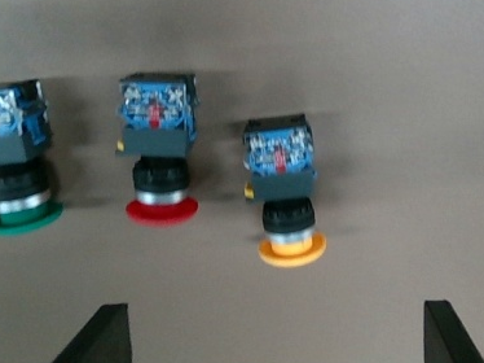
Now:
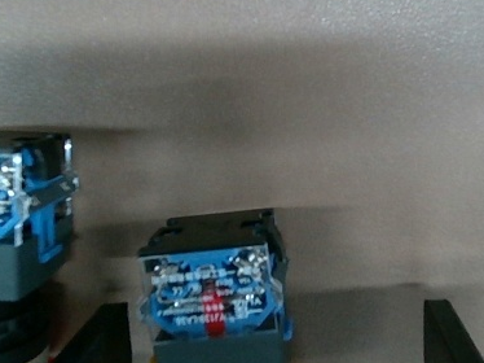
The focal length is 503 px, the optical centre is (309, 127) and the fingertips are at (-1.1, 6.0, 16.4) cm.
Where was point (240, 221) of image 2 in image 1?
[289, 119]
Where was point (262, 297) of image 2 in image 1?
[304, 154]
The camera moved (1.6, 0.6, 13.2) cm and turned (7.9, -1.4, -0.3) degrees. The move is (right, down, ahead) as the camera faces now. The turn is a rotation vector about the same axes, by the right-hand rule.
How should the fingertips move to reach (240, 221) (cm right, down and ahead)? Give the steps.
In image 1: (289, 119)
Lens distortion: small
With the camera's turn undone = (289, 119) rotated by (-7.9, 1.4, 0.3) degrees = (301, 189)
Shift in x = 301 − 240 = 61 px
Pixels from centre = 301 − 309 = -8 px
Depth = (focal length × move right − pixels from centre × move ahead) ÷ shift = (503 × 1.6 − (-8) × 13.2) ÷ 61 = (804.8 − (-105.6)) ÷ 61 = 910.4 ÷ 61 = 14.9 cm
Right of the camera = (x − centre x) × depth ÷ focal length = (240 − 309) × 14.9 ÷ 503 = -2.0 cm
Down from the camera = (y − centre y) × depth ÷ focal length = (221 − 127) × 14.9 ÷ 503 = 2.8 cm
From the fingertips = (right, down, depth) − fingertips = (-2.0, 2.8, 14.9) − (-1.1, 6.0, 16.4) = (-0.9, -3.2, -1.5) cm
Between the fingers? no
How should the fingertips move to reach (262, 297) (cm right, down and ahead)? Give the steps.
In image 1: (304, 154)
Lens distortion: small
With the camera's turn undone = (304, 154) rotated by (-7.9, 1.4, 0.3) degrees = (316, 225)
Shift in y = 225 − 297 = -72 px
Pixels from centre = 225 − 127 = 98 px
Depth = (focal length × move down − pixels from centre × move ahead) ÷ shift = (503 × 0.6 − 98 × 13.2) ÷ (-72) = (301.8 − 1293.6) ÷ (-72) = -991.8 ÷ (-72) = 13.8 cm
Right of the camera = (x − centre x) × depth ÷ focal length = (262 − 309) × 13.8 ÷ 503 = -1.3 cm
Down from the camera = (y − centre y) × depth ÷ focal length = (297 − 127) × 13.8 ÷ 503 = 4.7 cm
From the fingertips = (right, down, depth) − fingertips = (-1.3, 4.7, 13.8) − (-1.1, 6.0, 16.4) = (-0.2, -1.3, -2.6) cm
Between the fingers? maybe
